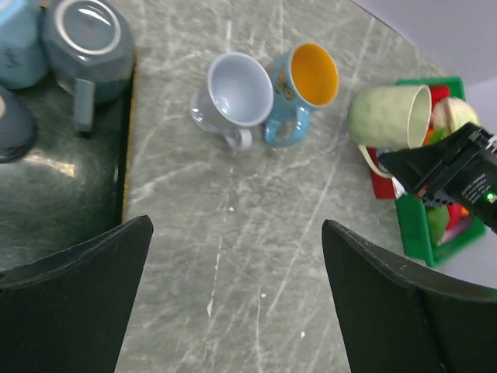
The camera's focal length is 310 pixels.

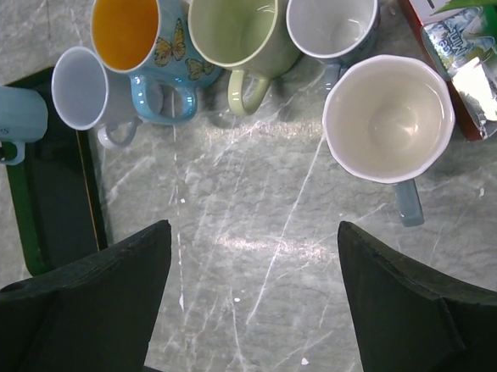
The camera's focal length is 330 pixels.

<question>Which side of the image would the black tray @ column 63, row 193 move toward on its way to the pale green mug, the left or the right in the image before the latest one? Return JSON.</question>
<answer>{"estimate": "right"}</answer>
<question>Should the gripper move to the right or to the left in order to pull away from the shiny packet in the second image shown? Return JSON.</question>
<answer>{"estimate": "left"}</answer>
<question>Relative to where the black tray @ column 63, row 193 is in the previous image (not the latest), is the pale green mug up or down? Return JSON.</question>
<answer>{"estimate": "up"}</answer>
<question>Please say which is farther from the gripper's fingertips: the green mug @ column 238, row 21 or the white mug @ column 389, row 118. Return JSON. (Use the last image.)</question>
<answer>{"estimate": "green mug"}</answer>
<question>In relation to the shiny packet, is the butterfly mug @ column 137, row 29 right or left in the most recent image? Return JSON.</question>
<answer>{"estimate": "left"}</answer>
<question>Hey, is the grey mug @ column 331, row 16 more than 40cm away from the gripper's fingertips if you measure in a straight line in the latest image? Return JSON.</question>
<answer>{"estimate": false}</answer>
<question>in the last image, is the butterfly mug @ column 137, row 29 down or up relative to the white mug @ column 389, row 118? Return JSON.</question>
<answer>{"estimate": "up"}</answer>
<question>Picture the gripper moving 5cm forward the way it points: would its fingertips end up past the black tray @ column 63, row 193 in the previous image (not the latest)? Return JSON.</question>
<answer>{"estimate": false}</answer>
